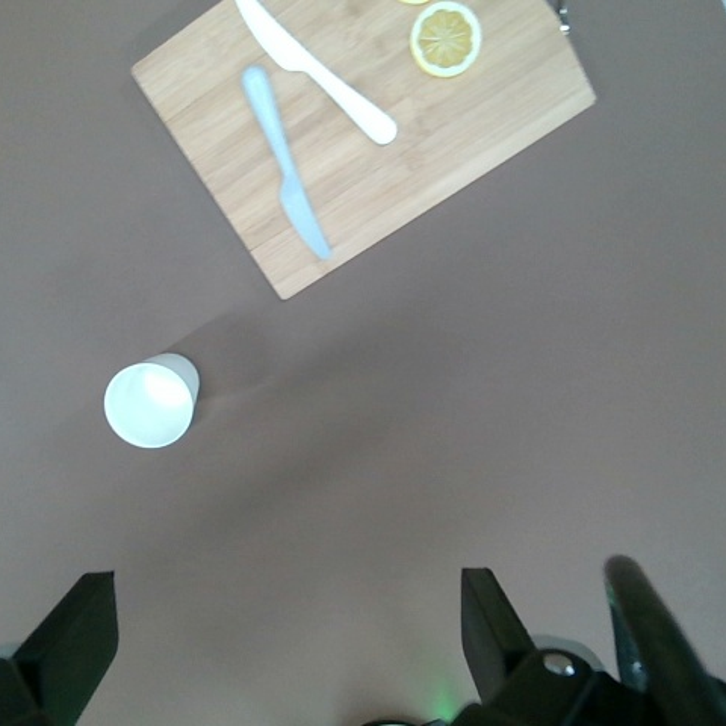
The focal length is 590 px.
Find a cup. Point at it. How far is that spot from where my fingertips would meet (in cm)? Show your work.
Where the fingertips would meet: pixel (288, 578), depth ≈ 16.4 cm
Cup: pixel (150, 397), depth ≈ 50.9 cm
Ahead = object depth - fingertip depth = 50.9 - 16.4 = 34.5 cm
Right of the fingertips ≈ -14.3 cm
Down from the fingertips ≈ -3.2 cm
Total distance = sqrt(ahead^2 + right^2 + down^2) = sqrt(34.5^2 + (-14.3)^2 + (-3.2)^2) = 37.5 cm
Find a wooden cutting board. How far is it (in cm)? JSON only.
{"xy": [463, 124], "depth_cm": 51.1}
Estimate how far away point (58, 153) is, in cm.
52.5
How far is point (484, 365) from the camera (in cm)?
57.8
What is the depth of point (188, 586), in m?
0.641
